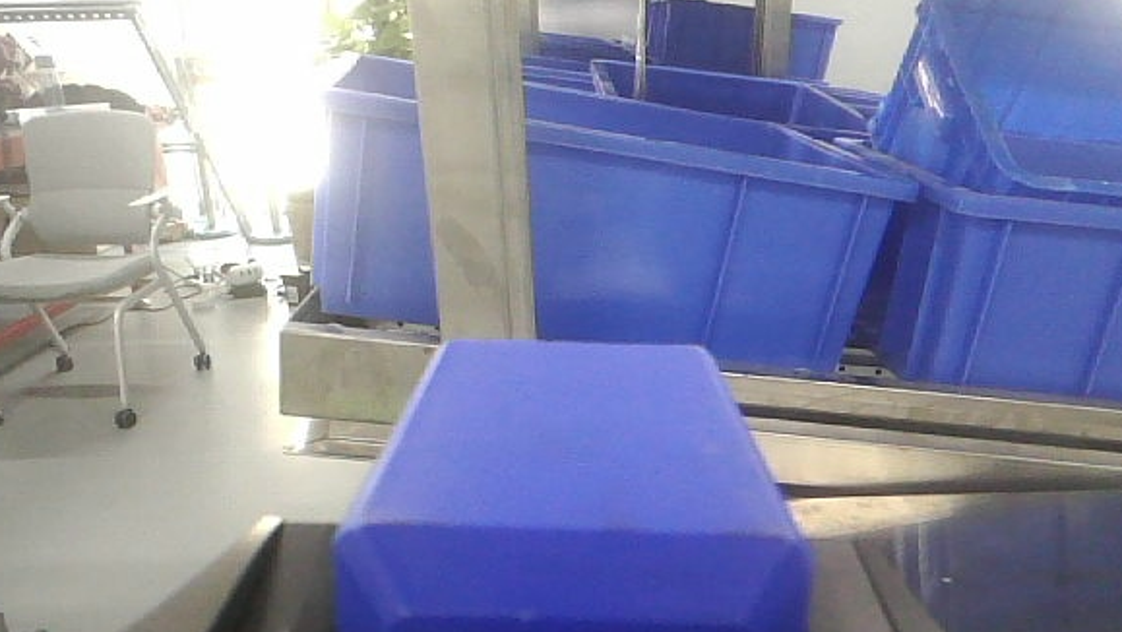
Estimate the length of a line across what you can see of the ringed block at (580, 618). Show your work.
Real size ≈ 4.1 cm
Edges: (338, 618), (807, 618)
Size in the image = 807 - 338 = 469 px
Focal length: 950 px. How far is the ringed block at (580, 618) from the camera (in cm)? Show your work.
Depth = focal length * real size / size in the image = 950 * 4.1 / 469 = 8.3 cm
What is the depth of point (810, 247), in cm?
75.1
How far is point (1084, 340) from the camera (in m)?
0.732
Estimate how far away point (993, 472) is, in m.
0.712
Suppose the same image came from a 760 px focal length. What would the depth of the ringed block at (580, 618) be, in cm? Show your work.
Depth = focal length * real size / size in the image = 760 * 4.1 / 469 = 6.6 cm
